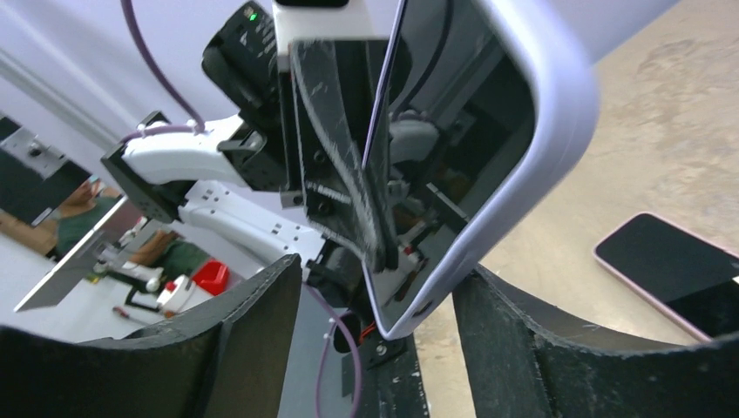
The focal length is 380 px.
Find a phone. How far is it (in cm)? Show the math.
Location: (681, 272)
Edge pixels: (654, 305), (704, 239)
Size in pixels = sqrt((704 - 654)^2 + (305 - 239)^2) = 83 px
True size ≈ 7.8 cm
Distance from the camera = focal length * true size / size in pixels = 380 * 7.8 / 83 = 35.7 cm
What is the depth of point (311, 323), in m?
0.70
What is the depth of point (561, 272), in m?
0.43
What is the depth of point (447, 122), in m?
0.09
